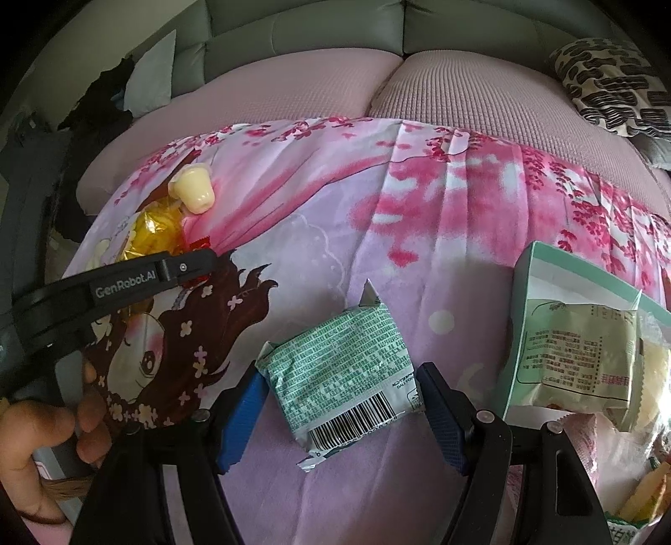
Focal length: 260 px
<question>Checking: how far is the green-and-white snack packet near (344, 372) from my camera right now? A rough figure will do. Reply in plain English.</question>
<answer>The camera sees the green-and-white snack packet near (344, 372) at a depth of 10 cm.</answer>
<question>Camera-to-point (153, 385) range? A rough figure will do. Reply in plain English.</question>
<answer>The estimated depth of point (153, 385) from the camera is 15 cm.</answer>
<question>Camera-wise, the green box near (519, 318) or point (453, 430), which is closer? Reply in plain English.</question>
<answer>Between the green box near (519, 318) and point (453, 430), the one closer to the camera is point (453, 430).</answer>
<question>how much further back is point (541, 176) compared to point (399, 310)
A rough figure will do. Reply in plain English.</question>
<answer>The depth of point (541, 176) exceeds that of point (399, 310) by 2 cm.</answer>
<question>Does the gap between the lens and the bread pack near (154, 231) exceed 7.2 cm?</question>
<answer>Yes.</answer>
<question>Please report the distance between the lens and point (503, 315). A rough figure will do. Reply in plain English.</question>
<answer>By my estimate, point (503, 315) is 13 cm from the camera.</answer>
